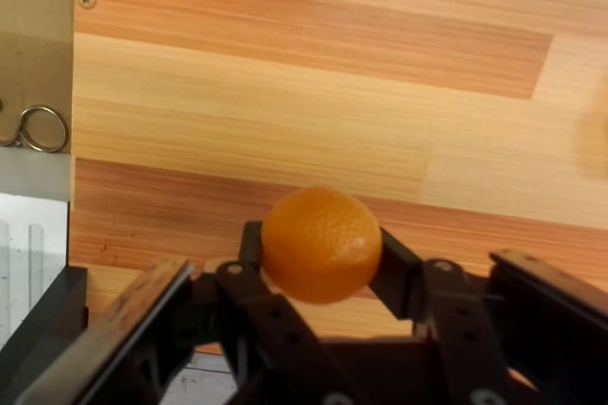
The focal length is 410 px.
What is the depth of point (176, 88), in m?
0.204
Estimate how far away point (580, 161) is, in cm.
21.7
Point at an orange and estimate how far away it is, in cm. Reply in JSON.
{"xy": [321, 244], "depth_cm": 13.8}
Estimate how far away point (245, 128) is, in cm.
21.1
